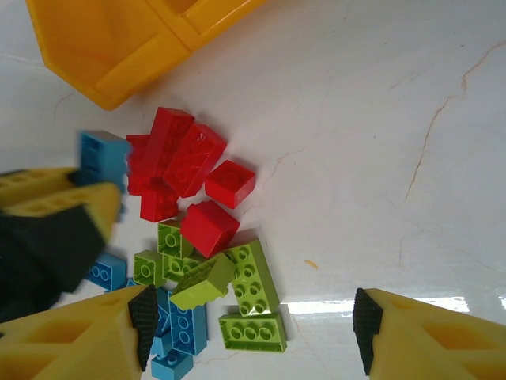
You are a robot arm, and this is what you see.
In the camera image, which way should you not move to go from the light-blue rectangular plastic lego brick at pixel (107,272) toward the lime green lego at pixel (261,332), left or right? Left.
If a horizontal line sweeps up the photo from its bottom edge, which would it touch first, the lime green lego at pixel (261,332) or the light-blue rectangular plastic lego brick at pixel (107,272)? The lime green lego.
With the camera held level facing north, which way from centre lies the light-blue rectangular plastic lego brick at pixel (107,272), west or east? West.
